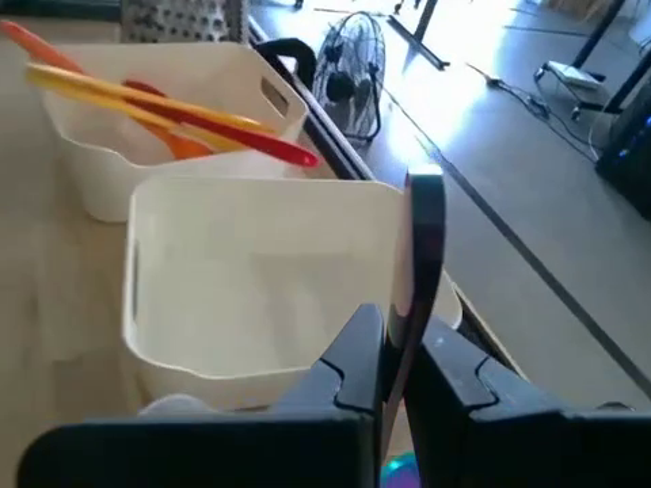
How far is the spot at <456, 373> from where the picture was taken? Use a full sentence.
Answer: Seen from the camera, the spot at <456, 373> lies at a depth of 6.8 cm.
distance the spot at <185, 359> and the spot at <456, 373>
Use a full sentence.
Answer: The segment joining the spot at <185, 359> and the spot at <456, 373> has a length of 26.1 cm.
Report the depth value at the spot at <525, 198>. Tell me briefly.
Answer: The depth of the spot at <525, 198> is 214.0 cm.
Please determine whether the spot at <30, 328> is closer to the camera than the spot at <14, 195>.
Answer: yep
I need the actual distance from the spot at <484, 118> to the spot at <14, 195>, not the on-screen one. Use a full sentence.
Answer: The estimated distance from the spot at <14, 195> to the spot at <484, 118> is 268.2 cm.
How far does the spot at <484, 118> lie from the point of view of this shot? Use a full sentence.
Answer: The range from the camera to the spot at <484, 118> is 263.1 cm.
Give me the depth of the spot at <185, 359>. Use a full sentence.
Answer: The z-distance from the camera to the spot at <185, 359> is 29.6 cm.
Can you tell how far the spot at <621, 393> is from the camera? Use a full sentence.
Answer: The spot at <621, 393> has a depth from the camera of 145.1 cm.
